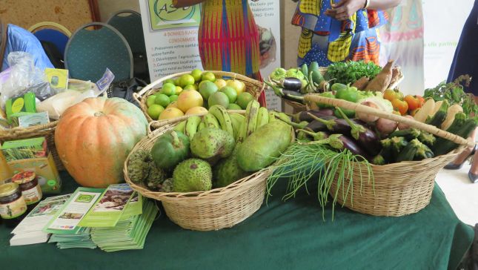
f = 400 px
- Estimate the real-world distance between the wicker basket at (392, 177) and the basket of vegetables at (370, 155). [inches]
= 3.5
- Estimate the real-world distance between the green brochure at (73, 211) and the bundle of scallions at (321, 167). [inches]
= 29.3
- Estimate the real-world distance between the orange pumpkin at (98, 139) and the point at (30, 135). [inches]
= 11.0
